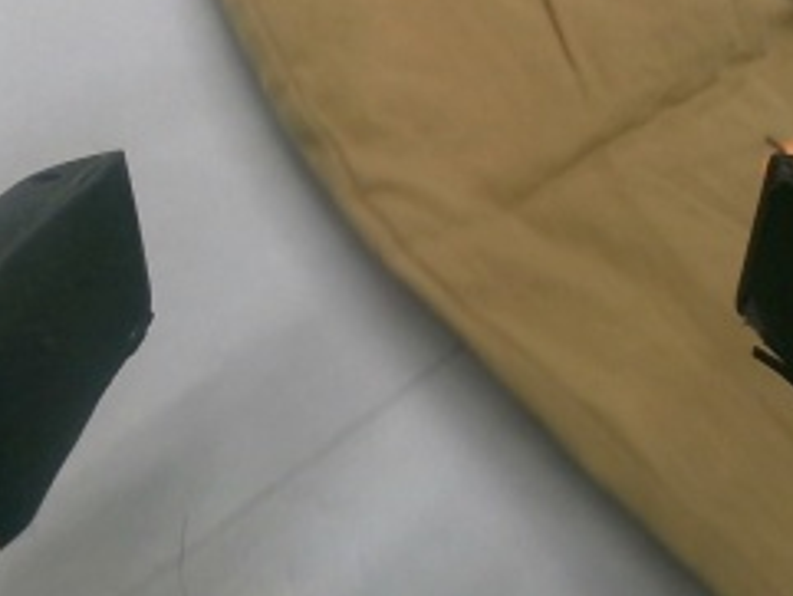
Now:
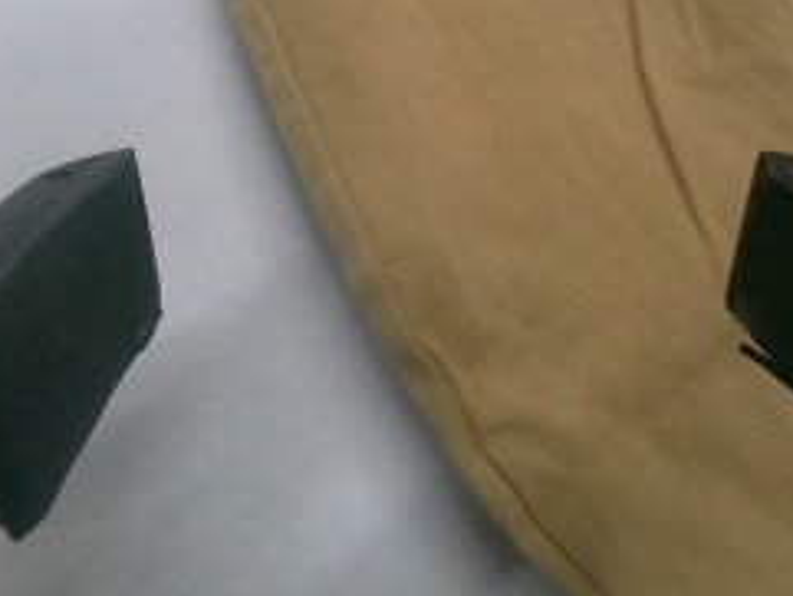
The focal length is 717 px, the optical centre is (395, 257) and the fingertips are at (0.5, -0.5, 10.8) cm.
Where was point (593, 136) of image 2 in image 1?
[487, 1]
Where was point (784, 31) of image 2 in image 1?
out of view
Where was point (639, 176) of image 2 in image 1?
[525, 27]
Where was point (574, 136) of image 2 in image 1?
[470, 1]
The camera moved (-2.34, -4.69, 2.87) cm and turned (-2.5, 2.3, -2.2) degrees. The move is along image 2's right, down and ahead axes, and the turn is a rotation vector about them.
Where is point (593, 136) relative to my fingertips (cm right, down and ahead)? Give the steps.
In image 1: (487, 1)
Lens distortion: small
Without the rotation = (487, 1) rotated by (2.5, -2.3, 2.2) degrees = (470, -30)
Shift in y = -30 - 136 = -166 px
Pixels from centre = -30 - 257 = -287 px
Depth = (focal length * move down - pixels from centre * move ahead) / shift = (717 * (-4.69) - (-287) * 2.87) / (-166) = (-3362.73 - (-823.69)) / (-166) = -2539.04 / (-166) = 15.3 cm
Right of the camera = (x - centre x) * depth / focal length = (593 - 395) * 15.3 / 717 = 4.2 cm
Down from the camera = (y - centre y) * depth / focal length = (136 - 257) * 15.3 / 717 = -2.6 cm
From the fingertips = (right, down, depth) - fingertips = (4.2, -2.6, 15.3) - (0.5, -0.5, 10.8) = (3.7, -2.1, 4.5) cm
Between the fingers? no
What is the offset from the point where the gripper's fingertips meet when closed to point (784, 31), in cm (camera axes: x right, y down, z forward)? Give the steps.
In image 1: out of view, so can't triangulate
Depth: about 16.9 cm
Right of the camera: about 9.3 cm
Down from the camera: about -5.4 cm
From the fingertips = (right, down, depth) - fingertips = (9.3, -5.4, 16.9) - (0.5, -0.5, 10.8) = (8.8, -4.9, 6.1) cm
Between the fingers? no
